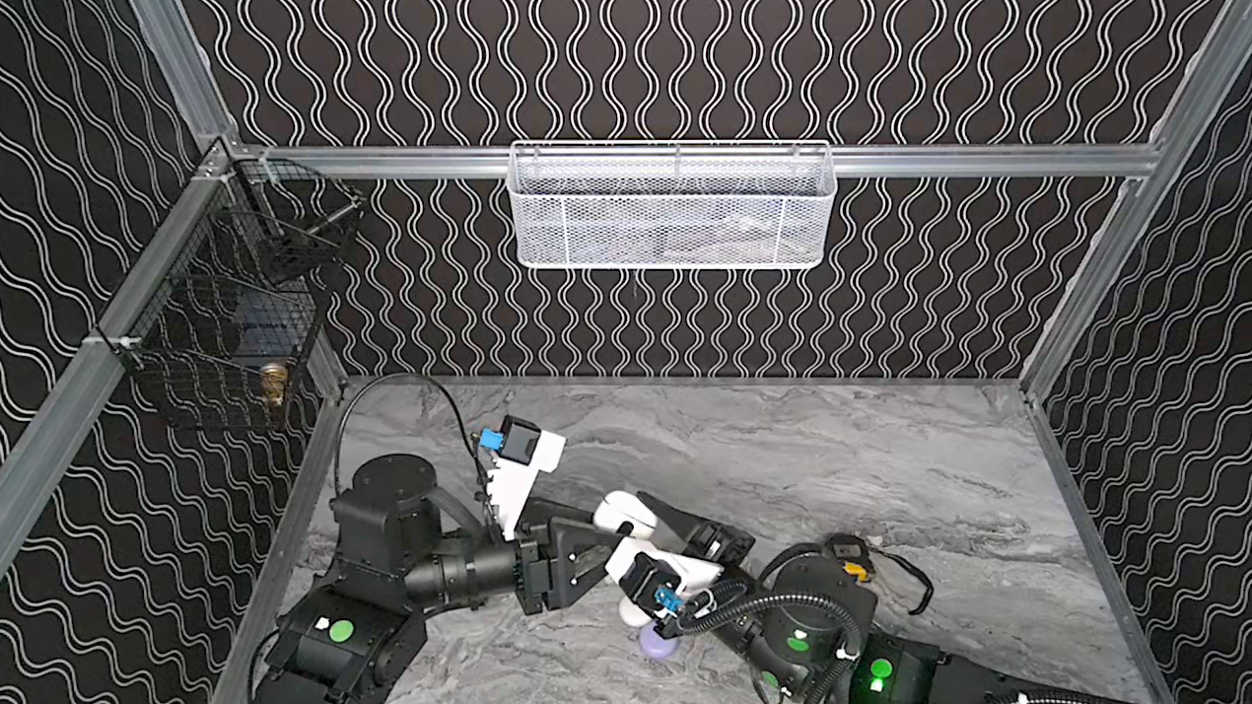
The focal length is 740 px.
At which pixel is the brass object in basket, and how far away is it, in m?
(271, 376), 0.825 m
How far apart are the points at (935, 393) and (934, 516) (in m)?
0.251
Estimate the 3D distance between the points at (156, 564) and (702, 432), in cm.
74.0
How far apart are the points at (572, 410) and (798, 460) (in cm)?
37.0
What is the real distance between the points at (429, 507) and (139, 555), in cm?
49.7
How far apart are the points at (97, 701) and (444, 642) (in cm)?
35.7
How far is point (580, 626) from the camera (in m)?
0.958
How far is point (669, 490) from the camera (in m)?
1.101
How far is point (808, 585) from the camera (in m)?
0.499
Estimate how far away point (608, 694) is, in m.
0.903
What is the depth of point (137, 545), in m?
0.796
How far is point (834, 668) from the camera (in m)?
0.513
